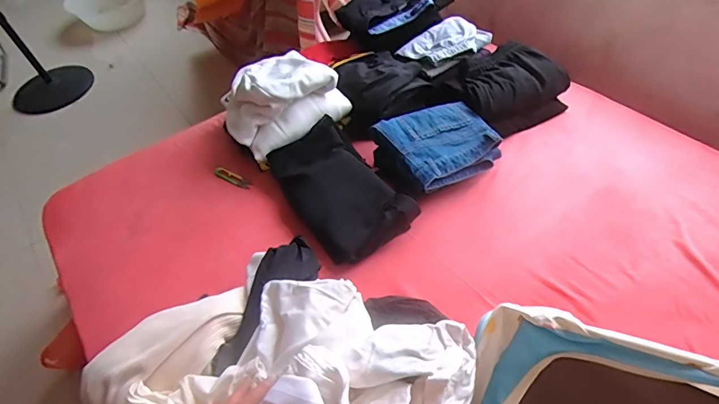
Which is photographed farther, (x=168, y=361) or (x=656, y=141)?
(x=656, y=141)

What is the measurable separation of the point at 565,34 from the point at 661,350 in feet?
3.79

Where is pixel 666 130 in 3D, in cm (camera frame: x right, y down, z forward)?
(71.7, -16.6, 103.4)

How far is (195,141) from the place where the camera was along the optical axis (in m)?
1.20

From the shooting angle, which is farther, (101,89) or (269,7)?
(101,89)

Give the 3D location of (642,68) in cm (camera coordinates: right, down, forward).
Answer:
(78.1, -36.8, 122.0)

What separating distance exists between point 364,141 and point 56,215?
0.77 metres

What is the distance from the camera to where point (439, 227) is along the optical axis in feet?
3.13

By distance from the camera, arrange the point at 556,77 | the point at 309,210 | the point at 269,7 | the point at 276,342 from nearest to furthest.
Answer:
the point at 276,342 → the point at 309,210 → the point at 556,77 → the point at 269,7

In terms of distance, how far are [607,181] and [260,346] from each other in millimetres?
820

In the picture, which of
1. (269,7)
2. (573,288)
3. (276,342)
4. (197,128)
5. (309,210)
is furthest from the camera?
(269,7)

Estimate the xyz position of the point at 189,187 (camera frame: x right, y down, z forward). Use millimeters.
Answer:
(-424, -37, 1100)

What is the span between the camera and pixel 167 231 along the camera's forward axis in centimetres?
102.1

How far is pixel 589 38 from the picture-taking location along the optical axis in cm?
130.8

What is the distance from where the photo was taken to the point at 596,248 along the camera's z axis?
887 millimetres

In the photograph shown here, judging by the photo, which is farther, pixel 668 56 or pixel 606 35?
pixel 606 35

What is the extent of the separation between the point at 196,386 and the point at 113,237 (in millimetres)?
571

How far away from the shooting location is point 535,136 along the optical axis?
3.613 feet

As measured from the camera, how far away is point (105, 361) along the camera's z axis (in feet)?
2.09

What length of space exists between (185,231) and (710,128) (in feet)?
4.38

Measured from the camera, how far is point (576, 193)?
3.189ft

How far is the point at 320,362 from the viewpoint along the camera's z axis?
51.2cm

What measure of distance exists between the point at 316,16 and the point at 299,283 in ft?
3.71
